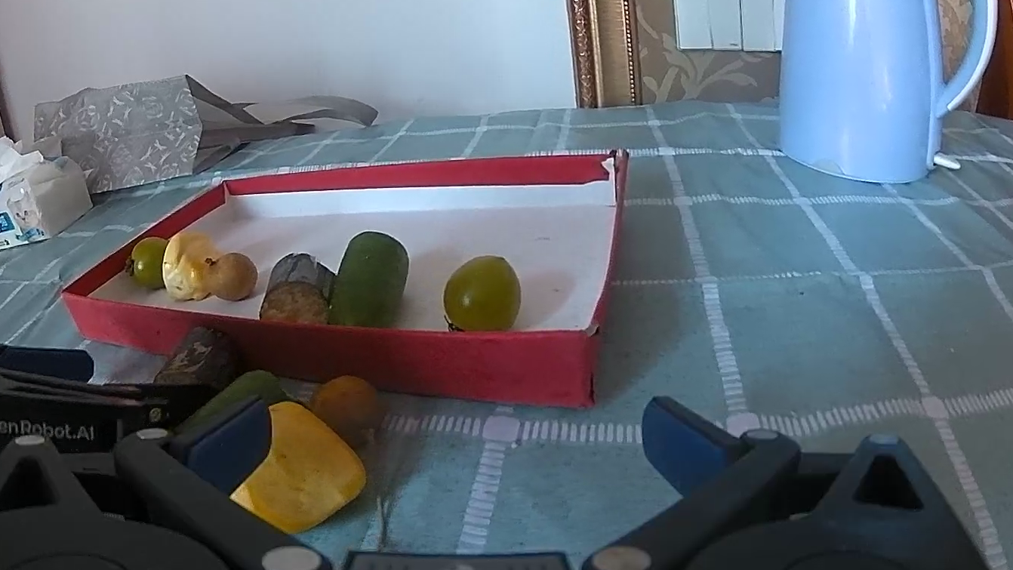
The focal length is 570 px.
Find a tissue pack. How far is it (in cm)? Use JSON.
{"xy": [26, 208], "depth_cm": 49.3}
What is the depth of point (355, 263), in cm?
27.3
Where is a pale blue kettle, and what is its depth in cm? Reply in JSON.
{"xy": [865, 97], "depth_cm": 33.2}
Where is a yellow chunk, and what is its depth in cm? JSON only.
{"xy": [312, 471], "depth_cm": 16.8}
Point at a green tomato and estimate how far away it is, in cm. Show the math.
Location: (483, 291)
Opposite edges: (444, 293), (520, 293)
Apparent size = 520 - 444 = 76 px
Physical size ≈ 3.3 cm
Depth = focal length * physical size / apparent size = 570 * 3.3 / 76 = 24.8 cm
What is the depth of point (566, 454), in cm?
18.8
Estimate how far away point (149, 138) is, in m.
0.583
